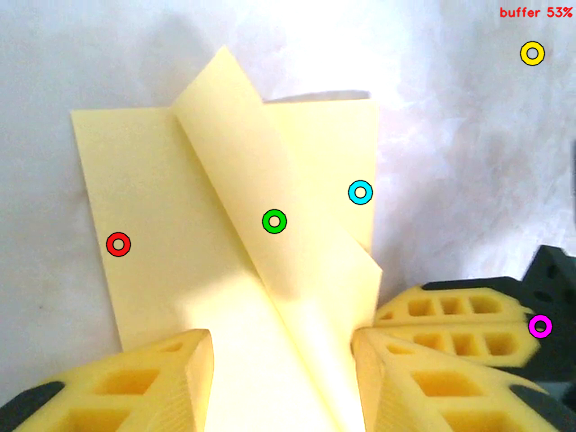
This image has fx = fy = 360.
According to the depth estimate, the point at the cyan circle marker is 134 millimetres from the camera.
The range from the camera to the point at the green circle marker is 102 millimetres.
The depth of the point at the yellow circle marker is 207 millimetres.
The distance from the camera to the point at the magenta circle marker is 123 millimetres.
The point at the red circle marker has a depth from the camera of 83 millimetres.
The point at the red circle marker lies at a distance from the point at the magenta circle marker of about 139 millimetres.
